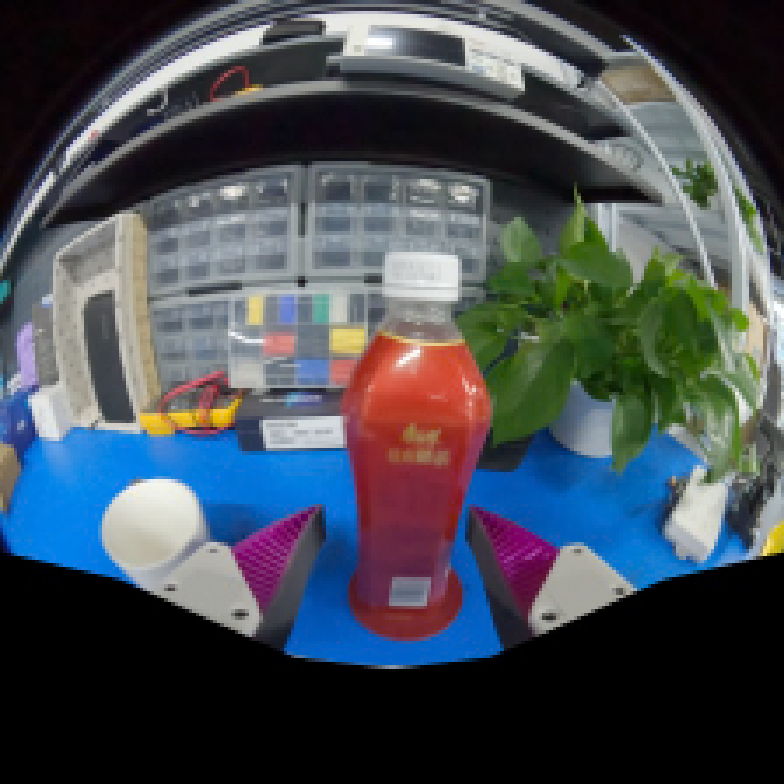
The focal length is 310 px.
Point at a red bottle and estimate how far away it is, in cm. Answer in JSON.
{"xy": [418, 467], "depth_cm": 11.7}
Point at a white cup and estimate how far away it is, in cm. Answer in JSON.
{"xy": [152, 530], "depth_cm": 16.1}
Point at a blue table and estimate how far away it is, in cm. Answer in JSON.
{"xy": [596, 509], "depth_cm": 26.3}
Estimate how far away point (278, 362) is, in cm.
39.1
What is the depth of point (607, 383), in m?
0.286
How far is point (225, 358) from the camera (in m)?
0.437
